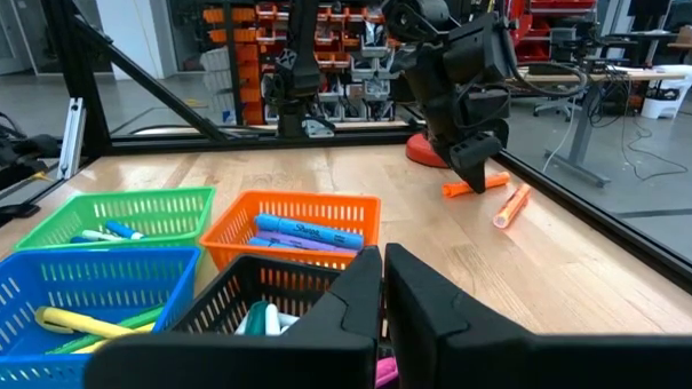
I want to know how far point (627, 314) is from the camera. 32.3 cm
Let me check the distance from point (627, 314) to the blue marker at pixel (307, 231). 29.7 cm
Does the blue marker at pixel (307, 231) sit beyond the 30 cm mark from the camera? yep
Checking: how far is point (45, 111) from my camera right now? 321.6 cm
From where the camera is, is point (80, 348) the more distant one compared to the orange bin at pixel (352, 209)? nope
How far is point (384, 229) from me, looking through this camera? 45.4 cm
